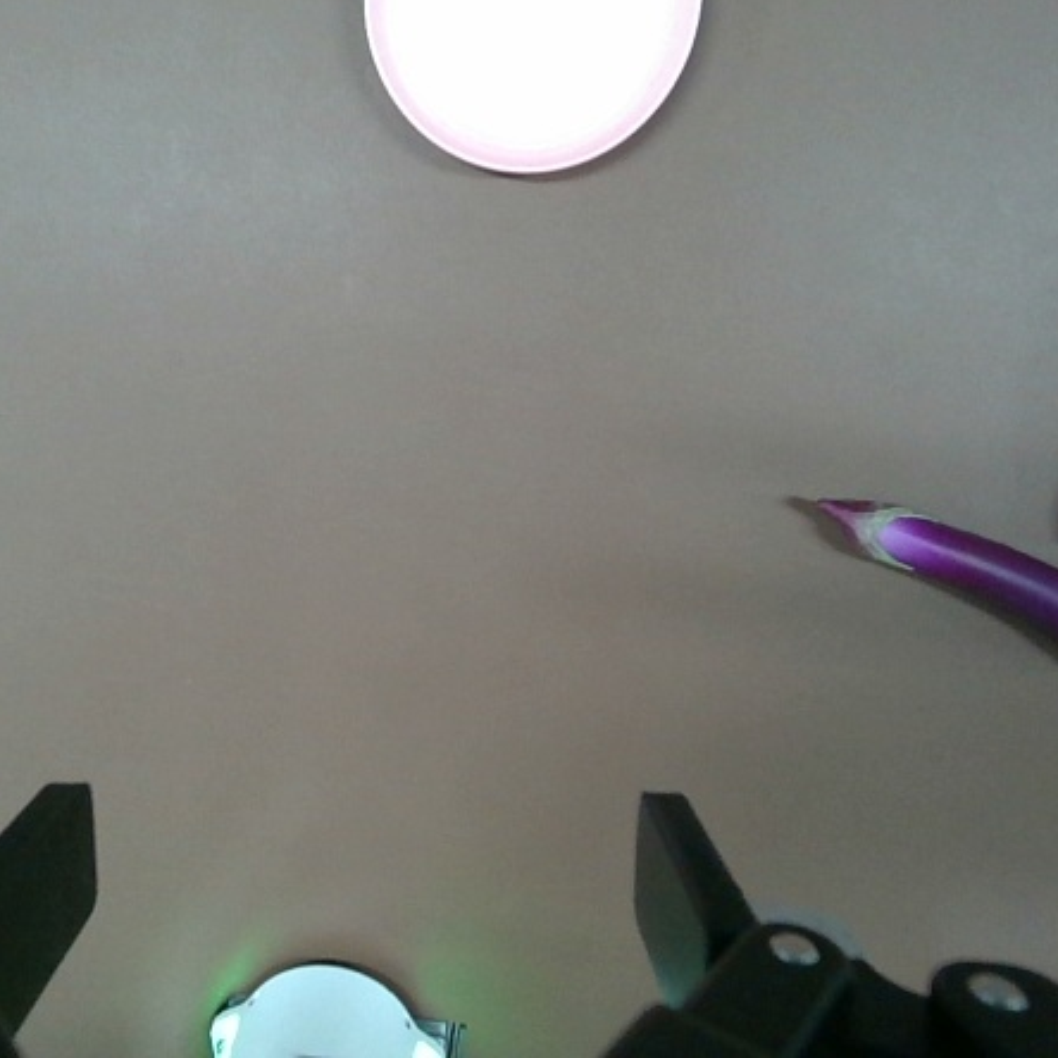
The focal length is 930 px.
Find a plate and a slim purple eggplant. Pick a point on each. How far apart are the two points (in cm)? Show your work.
Plate: pixel (530, 34), depth ≈ 55.8 cm
Slim purple eggplant: pixel (1054, 604), depth ≈ 58.1 cm
Difference across the image ≈ 48.4 cm
Depth difference = 58.1 − 55.8 = 2.3 cm
Straight-line distance = √(difference across the image² + depth difference²) = √(48.4² + 2.3²) = 48.5 cm
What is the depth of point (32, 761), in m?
0.709
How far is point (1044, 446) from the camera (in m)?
0.602
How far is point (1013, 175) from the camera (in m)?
0.565
